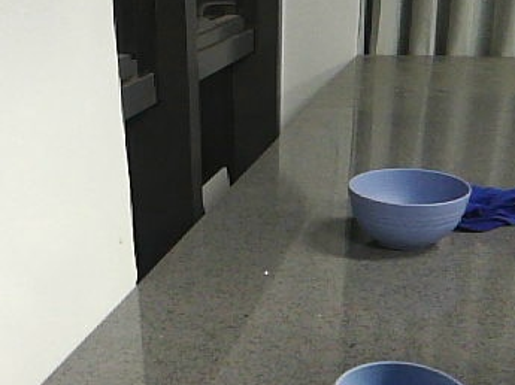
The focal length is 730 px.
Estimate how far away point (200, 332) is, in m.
0.73
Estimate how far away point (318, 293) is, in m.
0.80
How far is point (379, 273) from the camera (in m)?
0.84
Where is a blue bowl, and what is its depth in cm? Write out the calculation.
Position in the image: (405, 206)
Opposite edges: (353, 209), (464, 209)
Apparent size = 464 − 353 = 111 px
Actual size ≈ 12.7 cm
Depth = focal length × actual size / apparent size = 730 × 12.7 / 111 = 83.5 cm
